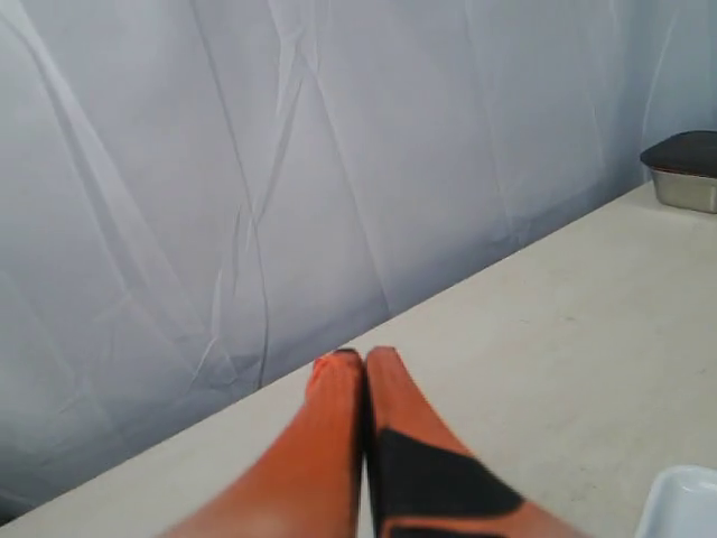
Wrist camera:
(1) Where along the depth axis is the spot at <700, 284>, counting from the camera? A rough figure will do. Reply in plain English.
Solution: The spot at <700, 284> has a depth from the camera of 25 inches.
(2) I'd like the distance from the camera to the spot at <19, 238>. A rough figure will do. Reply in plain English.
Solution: Seen from the camera, the spot at <19, 238> lies at a depth of 24 inches.
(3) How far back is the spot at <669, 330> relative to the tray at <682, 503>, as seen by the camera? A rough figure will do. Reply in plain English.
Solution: The spot at <669, 330> sits deeper in the scene than the tray at <682, 503>, by 8 inches.
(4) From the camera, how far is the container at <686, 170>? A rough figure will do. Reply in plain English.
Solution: The camera is separated from the container at <686, 170> by 30 inches.
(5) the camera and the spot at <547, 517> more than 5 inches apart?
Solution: no
